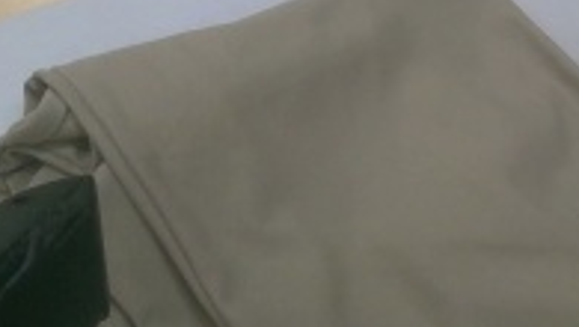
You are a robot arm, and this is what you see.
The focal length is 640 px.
From the lens, the garment at (396, 251) is about 18.4 cm away.
Relative to the camera, the spot at pixel (544, 286) sits at a depth of 17.3 cm.
The range from the camera to the spot at pixel (420, 248) is 18.4 cm.
The distance between the camera and the spot at pixel (90, 263) comes out to 8.9 cm.
Relative to the camera, the spot at pixel (37, 75) sits at a depth of 20.7 cm.
Seen from the camera, the spot at pixel (13, 280) lies at a depth of 7.2 cm.
From the viewpoint of this photo, the spot at pixel (149, 57) is 21.5 cm away.
Along the camera's viewing axis, the spot at pixel (446, 194) is 19.7 cm out.
